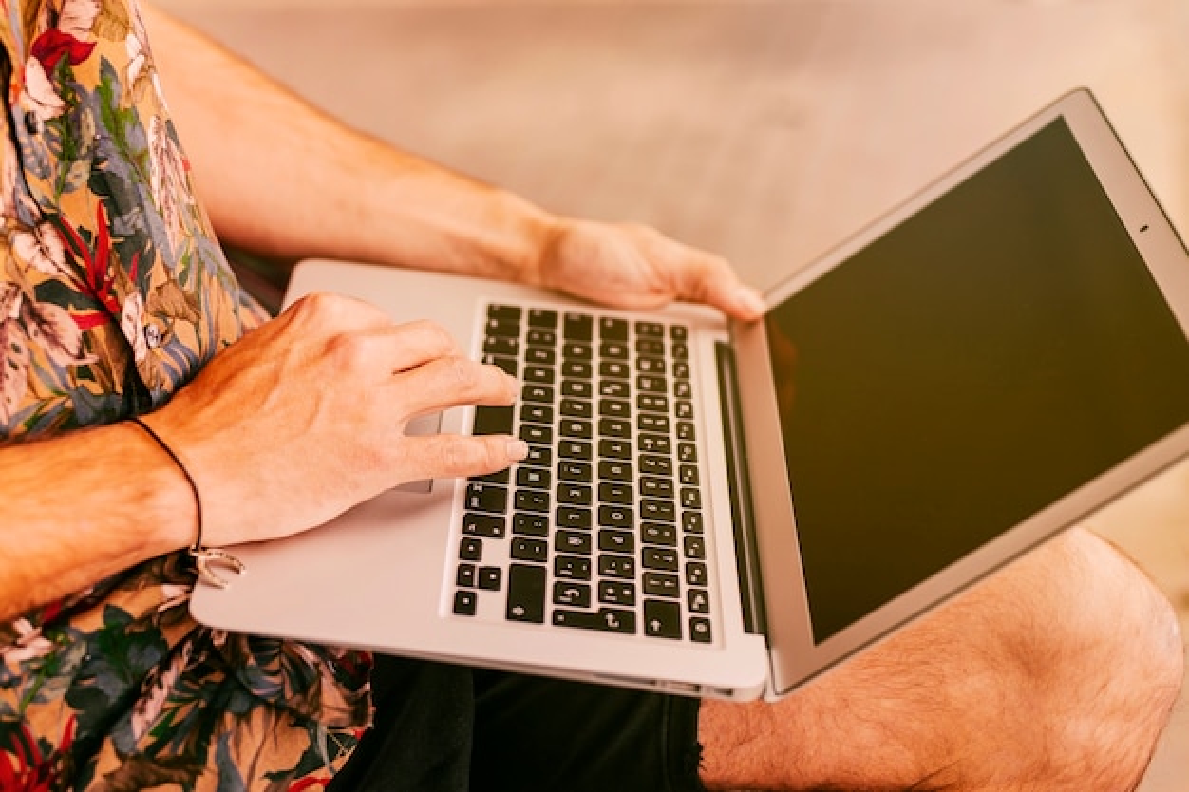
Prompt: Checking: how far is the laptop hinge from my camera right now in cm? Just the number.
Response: 77.7

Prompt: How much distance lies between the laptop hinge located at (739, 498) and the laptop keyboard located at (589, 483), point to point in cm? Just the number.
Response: 7.5

